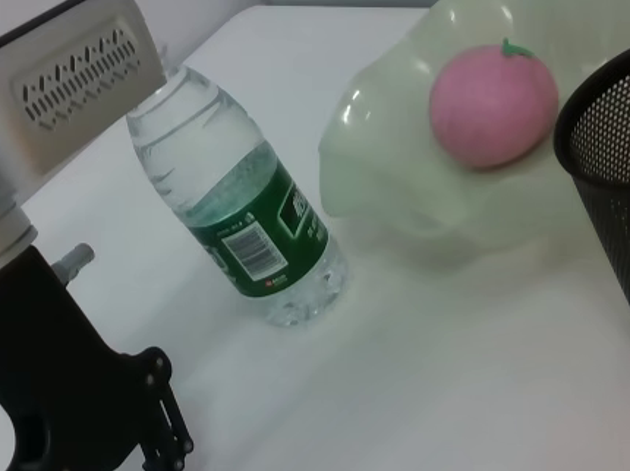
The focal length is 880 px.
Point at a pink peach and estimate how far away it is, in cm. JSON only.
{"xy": [495, 106], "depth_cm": 44.5}
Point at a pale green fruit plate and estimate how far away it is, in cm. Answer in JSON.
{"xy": [383, 176], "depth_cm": 49.0}
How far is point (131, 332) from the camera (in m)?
0.57
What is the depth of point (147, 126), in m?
0.41
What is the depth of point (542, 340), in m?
0.38
